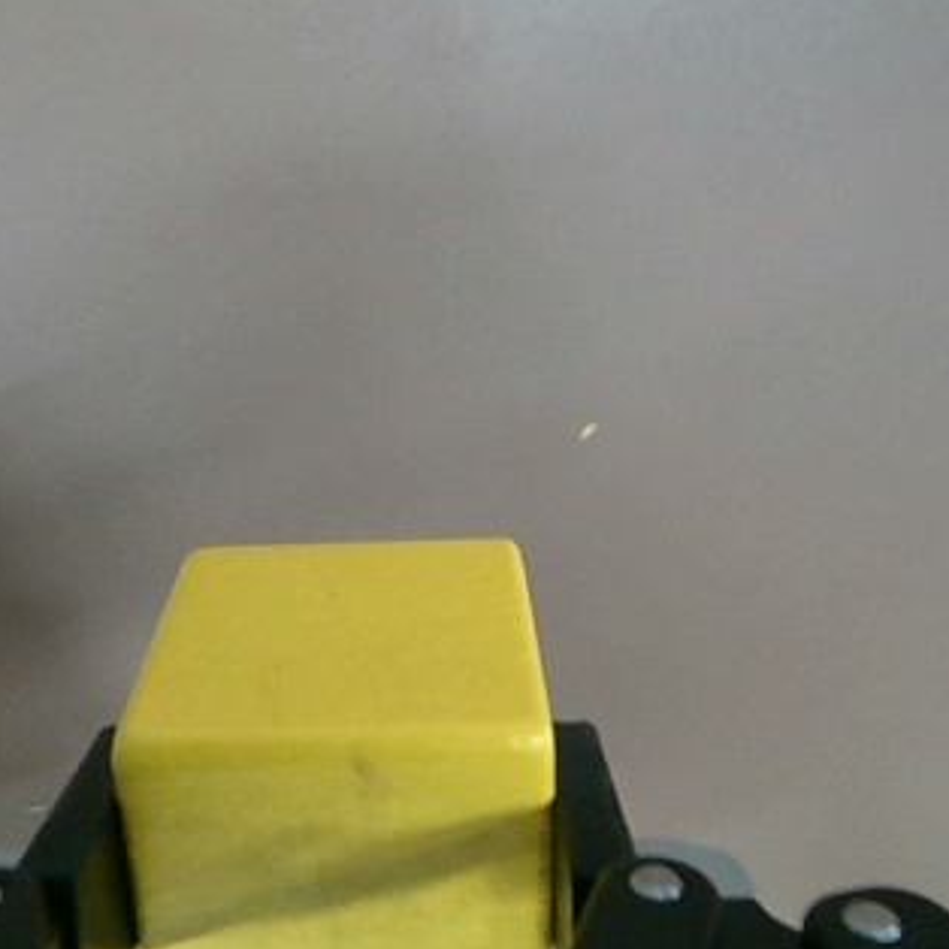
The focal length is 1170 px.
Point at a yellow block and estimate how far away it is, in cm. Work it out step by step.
Position in the image: (333, 744)
Opposite edges: (122, 809), (549, 802)
Size in the image = √((549 − 122)² + (809 − 802)²) = 427 px
Actual size ≈ 4.8 cm
Depth = focal length × actual size ÷ size in the image = 1170 × 4.8 ÷ 427 = 13.2 cm
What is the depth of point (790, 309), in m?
0.480
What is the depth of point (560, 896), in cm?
13.2
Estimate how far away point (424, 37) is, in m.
0.454
